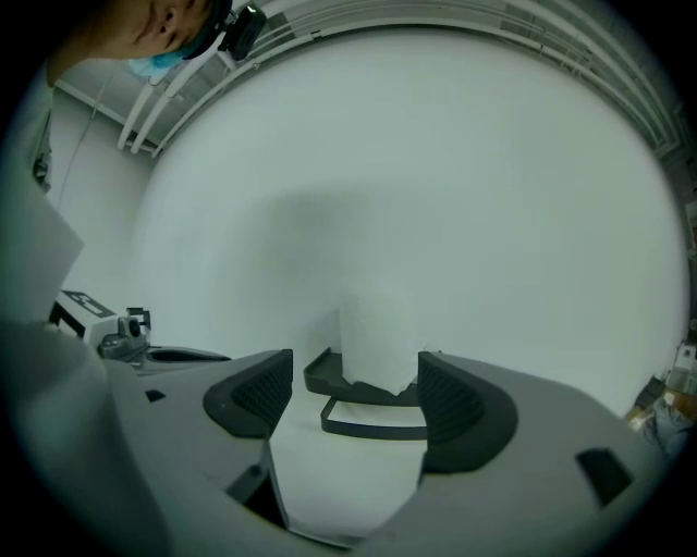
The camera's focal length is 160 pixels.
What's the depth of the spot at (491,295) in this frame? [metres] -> About 0.201 metres
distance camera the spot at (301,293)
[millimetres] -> About 276 millimetres
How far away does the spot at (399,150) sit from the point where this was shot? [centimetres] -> About 25.8 centimetres
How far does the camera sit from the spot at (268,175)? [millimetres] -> About 330 millimetres
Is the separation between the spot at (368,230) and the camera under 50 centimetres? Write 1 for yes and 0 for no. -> 1
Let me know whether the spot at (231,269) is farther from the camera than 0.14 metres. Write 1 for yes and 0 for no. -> 1
